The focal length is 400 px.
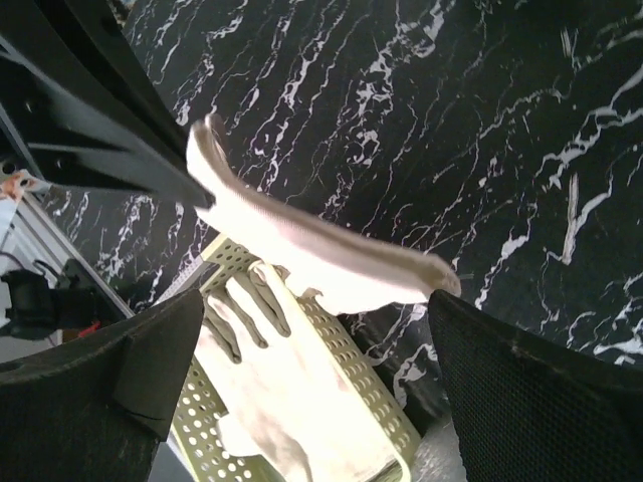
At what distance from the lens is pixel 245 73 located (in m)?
0.540

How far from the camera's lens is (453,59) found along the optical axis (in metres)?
0.412

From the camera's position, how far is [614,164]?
0.339 metres

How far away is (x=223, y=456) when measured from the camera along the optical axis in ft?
1.433

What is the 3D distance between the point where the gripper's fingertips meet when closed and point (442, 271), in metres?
0.050

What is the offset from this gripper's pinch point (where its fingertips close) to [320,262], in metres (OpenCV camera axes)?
(0.002, -0.013, 0.004)

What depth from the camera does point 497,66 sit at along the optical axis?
0.391 meters

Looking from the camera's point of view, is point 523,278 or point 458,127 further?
point 458,127

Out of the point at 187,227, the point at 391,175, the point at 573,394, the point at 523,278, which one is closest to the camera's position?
the point at 573,394

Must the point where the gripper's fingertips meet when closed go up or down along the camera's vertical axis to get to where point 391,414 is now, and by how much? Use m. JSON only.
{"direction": "down", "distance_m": 0.138}

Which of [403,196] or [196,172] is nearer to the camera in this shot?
[196,172]

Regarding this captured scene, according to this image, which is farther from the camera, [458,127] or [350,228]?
[350,228]

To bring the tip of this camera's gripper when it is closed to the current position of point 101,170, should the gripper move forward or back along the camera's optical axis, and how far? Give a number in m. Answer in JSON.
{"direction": "forward", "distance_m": 0.037}

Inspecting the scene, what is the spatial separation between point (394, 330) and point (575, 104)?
0.274m

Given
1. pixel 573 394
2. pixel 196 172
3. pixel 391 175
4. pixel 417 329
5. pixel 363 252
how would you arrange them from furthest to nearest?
pixel 391 175 → pixel 417 329 → pixel 196 172 → pixel 363 252 → pixel 573 394

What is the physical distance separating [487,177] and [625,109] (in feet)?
0.403

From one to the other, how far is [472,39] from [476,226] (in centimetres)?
19.6

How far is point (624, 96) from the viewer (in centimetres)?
34.1

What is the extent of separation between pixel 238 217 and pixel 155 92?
66 mm

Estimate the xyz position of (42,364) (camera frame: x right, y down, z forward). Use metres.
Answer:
(-0.054, 0.023, 0.076)

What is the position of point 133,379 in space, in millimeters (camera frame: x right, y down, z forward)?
(-45, 32, 94)

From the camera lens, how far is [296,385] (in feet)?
1.345

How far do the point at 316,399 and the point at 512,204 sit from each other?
0.271 meters

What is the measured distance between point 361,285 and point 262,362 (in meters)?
0.302

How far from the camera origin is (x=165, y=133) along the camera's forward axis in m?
0.171

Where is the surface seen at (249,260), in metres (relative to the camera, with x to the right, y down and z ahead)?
(-0.088, 0.019, 0.481)

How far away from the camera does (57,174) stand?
0.603ft
